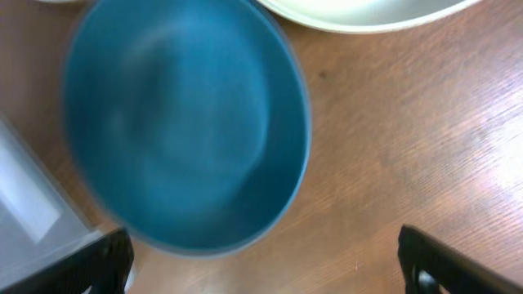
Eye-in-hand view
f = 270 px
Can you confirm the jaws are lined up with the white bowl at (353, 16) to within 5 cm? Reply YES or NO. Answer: NO
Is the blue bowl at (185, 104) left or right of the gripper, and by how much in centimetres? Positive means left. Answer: 6
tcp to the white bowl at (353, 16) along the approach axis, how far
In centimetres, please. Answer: 13
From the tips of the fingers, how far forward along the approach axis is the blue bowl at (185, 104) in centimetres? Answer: 15
